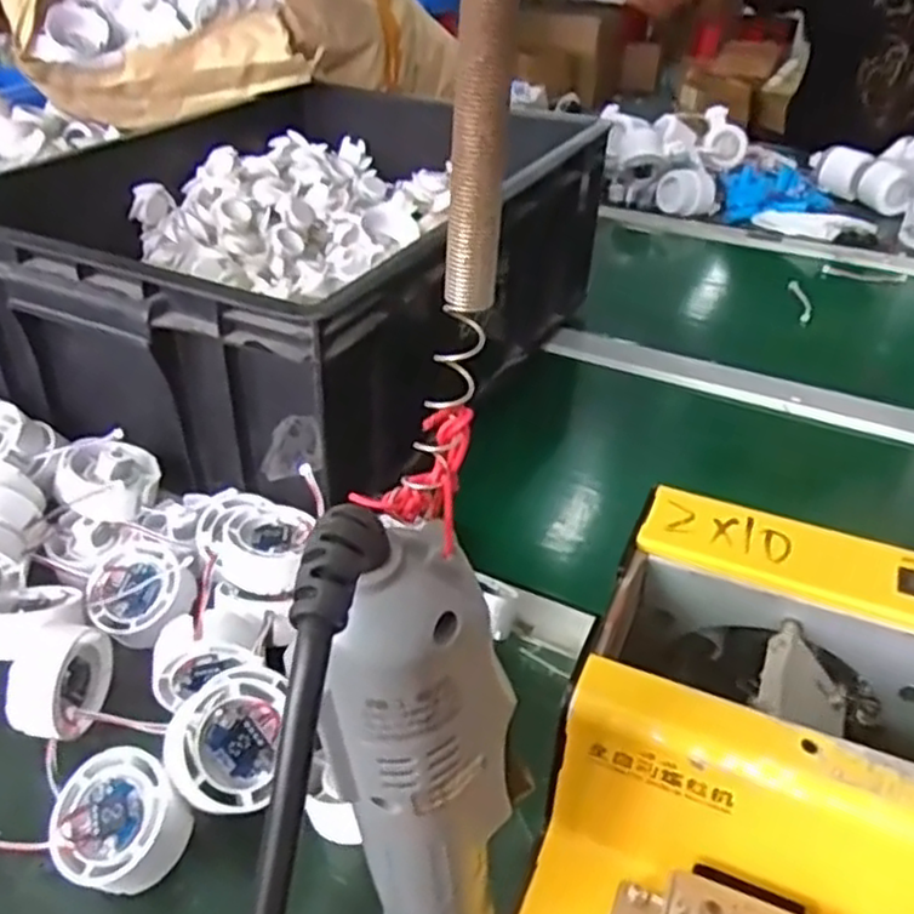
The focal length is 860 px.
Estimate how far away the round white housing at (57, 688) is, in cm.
42.9
